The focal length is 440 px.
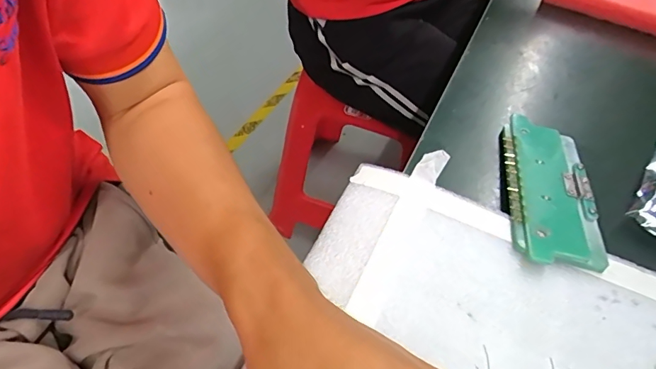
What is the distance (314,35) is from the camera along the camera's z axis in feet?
2.544

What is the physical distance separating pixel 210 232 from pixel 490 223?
19.2 centimetres

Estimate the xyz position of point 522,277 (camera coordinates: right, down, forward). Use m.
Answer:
(0.126, 0.060, 0.286)

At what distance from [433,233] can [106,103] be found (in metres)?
0.257

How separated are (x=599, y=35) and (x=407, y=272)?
1.605 ft

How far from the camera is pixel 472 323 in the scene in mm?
264

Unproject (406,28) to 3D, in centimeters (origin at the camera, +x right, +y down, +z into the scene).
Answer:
(13.8, -27.2, 77.5)

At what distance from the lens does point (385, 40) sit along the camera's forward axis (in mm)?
759

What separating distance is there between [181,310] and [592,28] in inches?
23.38

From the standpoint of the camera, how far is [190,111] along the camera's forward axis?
1.079 ft

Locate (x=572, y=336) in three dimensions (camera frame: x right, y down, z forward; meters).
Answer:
(0.145, 0.090, 0.263)

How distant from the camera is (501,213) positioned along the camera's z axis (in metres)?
0.318

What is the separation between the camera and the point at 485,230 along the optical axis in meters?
0.308

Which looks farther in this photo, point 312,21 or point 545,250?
point 312,21

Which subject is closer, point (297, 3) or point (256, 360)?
point (256, 360)

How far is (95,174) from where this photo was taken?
0.447 metres

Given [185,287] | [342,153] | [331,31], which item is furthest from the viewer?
[342,153]

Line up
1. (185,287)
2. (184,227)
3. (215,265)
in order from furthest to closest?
(185,287) → (184,227) → (215,265)

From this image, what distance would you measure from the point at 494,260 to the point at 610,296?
74 mm

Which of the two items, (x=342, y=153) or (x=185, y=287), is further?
(x=342, y=153)

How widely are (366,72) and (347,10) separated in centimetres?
10.4

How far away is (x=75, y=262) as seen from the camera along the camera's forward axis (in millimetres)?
385

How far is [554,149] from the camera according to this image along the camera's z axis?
1.197ft
